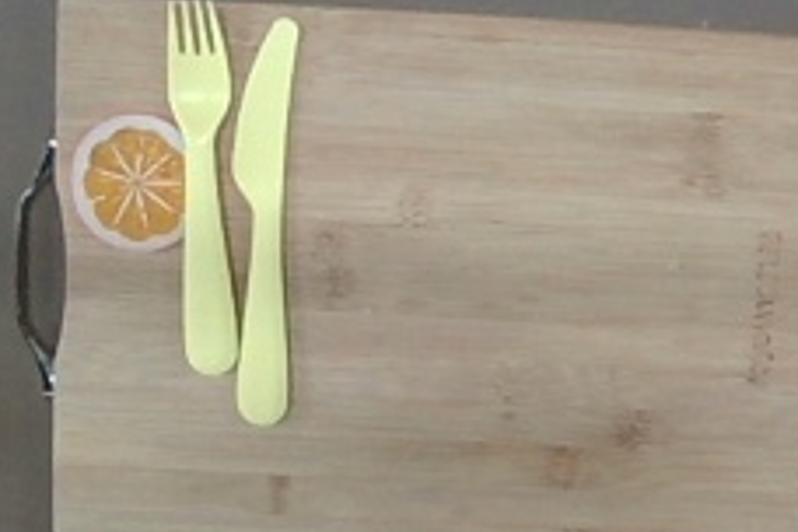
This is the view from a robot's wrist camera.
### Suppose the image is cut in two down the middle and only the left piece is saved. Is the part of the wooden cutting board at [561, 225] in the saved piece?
No.

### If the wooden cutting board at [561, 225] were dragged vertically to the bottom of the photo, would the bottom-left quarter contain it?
No.

